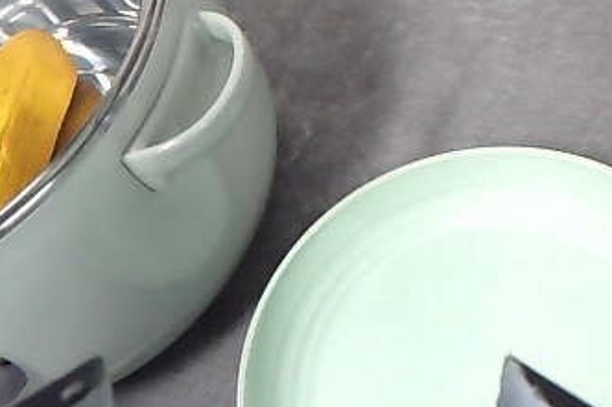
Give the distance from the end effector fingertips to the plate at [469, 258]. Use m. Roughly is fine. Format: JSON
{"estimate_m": 0.25}

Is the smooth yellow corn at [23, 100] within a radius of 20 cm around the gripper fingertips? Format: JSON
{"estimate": false}

